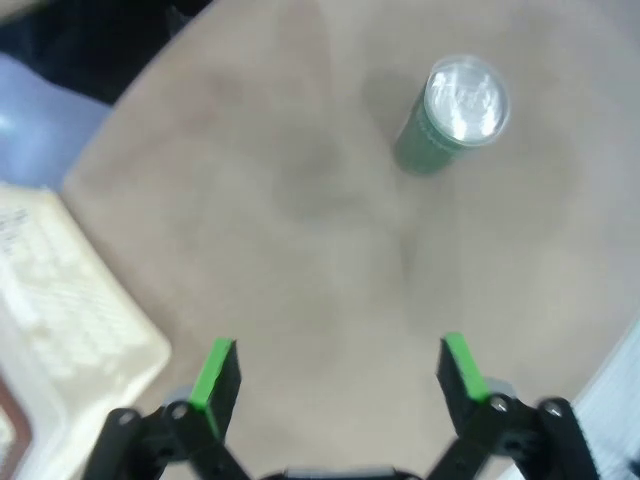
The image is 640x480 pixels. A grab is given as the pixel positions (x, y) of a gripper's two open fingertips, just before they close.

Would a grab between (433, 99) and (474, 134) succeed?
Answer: No

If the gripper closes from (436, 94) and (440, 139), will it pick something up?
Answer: No

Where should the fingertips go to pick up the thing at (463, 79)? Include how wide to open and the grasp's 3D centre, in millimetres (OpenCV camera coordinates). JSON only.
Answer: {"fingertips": [[409, 81], [497, 154]], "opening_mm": 75, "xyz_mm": [88, -85, 214]}

